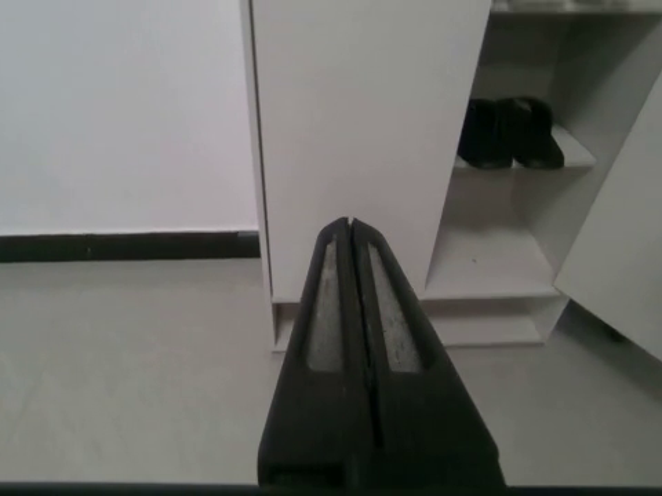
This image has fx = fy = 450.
range to the spot at column 222, row 153: 0.786 metres
distance to the spot at column 531, row 68 minus distance to the spot at column 90, row 462: 0.138 metres
sensor-to-spot at column 651, row 379 distance: 0.763 metres
direct distance the spot at column 222, row 153–the spot at column 651, row 379: 0.817 metres
